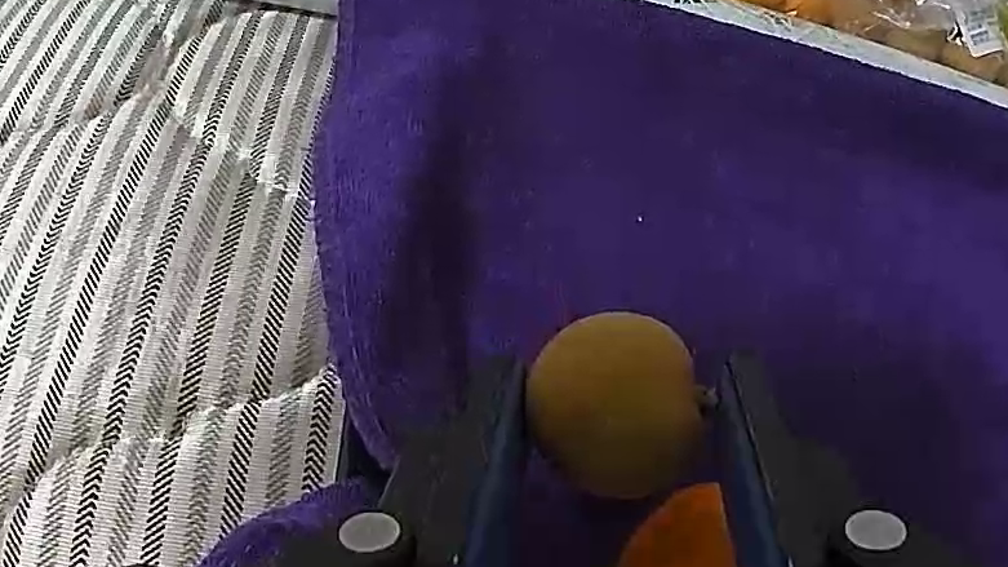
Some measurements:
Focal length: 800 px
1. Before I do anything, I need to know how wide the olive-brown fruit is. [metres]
roughly 0.026 m
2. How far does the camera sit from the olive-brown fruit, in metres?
0.107 m or so.
